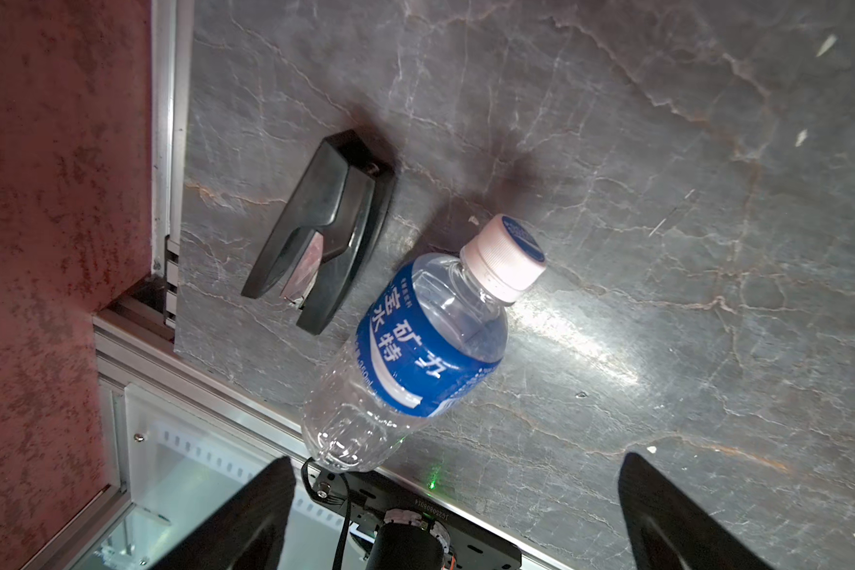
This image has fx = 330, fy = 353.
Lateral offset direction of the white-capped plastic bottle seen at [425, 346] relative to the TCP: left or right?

Left.

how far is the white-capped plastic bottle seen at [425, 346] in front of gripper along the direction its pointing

4.4 cm.

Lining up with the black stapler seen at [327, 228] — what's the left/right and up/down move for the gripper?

6.1 cm to the left and 4.0 cm up.

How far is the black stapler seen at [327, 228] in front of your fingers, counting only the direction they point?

8.8 cm.

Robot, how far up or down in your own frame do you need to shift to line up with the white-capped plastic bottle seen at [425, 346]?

0.9 cm up.

